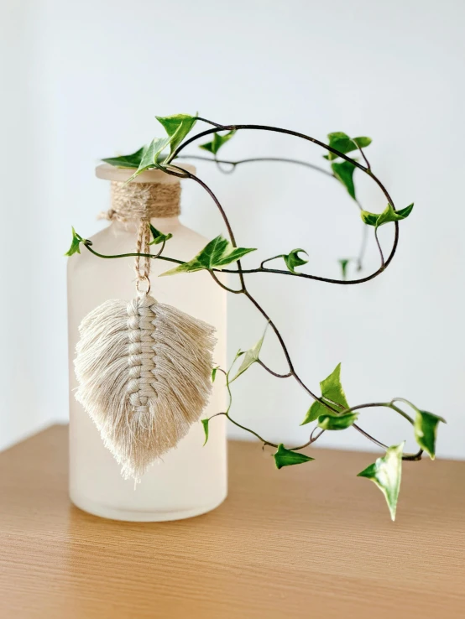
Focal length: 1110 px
longest side of the frosted glass bottle seen at 189,460 (cm): 15.6
the frosted glass bottle seen at 189,460 camera distance (cm): 49.5
the frosted glass bottle seen at 189,460 span across (cm): 6.9
